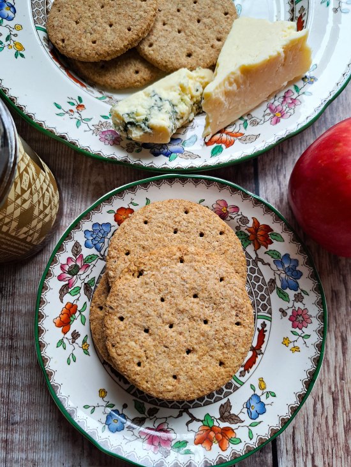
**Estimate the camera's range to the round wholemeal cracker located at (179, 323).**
around 13.8 inches

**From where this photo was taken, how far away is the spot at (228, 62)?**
around 14.9 inches

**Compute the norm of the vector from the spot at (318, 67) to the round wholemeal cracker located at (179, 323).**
around 6.3 inches

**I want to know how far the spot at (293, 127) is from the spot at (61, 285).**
around 5.8 inches

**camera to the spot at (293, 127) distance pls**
around 14.9 inches

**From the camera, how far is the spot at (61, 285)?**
around 14.4 inches

